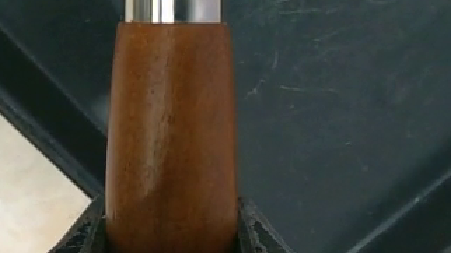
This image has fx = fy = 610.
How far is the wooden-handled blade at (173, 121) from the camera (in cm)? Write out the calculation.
Actual size ≈ 2.4 cm
Edge pixels: (109, 121), (234, 121)
Size in the image = 234 - 109 = 125 px
Depth = focal length · actual size / size in the image = 610 · 2.4 / 125 = 11.7 cm
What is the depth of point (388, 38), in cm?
23.8
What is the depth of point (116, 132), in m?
0.115
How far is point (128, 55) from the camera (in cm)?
11.5
